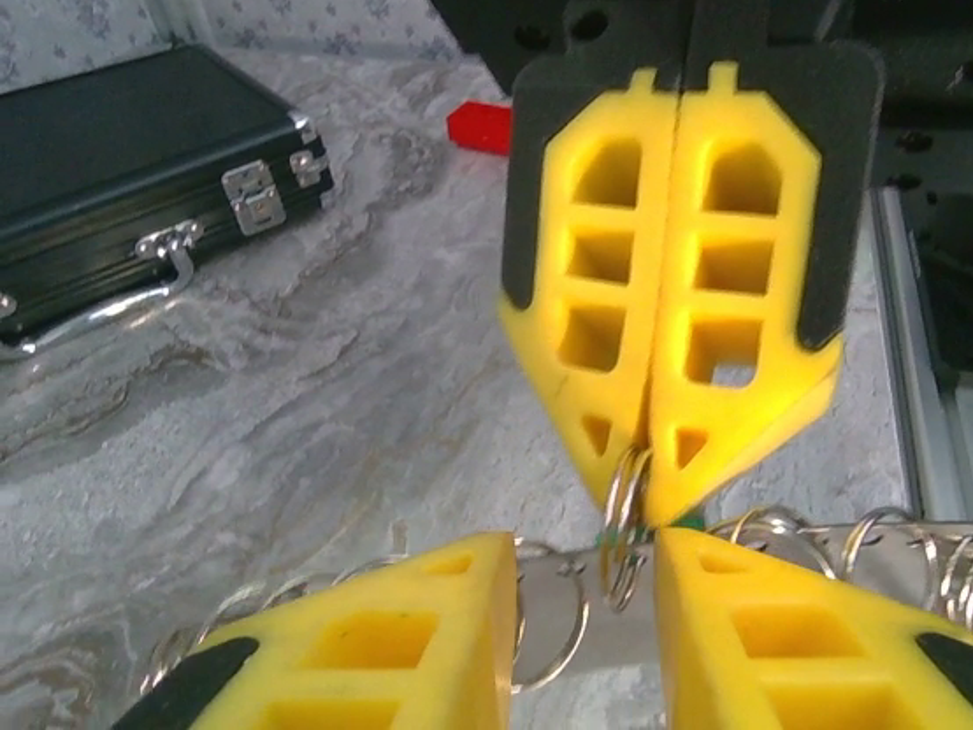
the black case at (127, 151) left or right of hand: left
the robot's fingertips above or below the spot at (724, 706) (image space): above
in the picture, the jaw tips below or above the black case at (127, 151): below
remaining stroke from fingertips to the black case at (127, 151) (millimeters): 316
